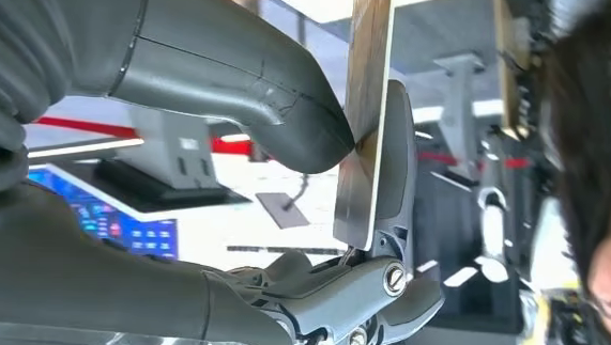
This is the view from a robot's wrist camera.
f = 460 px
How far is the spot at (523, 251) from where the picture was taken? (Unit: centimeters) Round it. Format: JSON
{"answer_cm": 186}
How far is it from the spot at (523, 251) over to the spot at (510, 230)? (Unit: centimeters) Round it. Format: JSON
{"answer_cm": 10}
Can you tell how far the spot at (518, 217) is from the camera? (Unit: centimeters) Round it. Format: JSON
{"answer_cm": 192}
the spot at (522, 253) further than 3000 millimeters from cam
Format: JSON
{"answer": false}
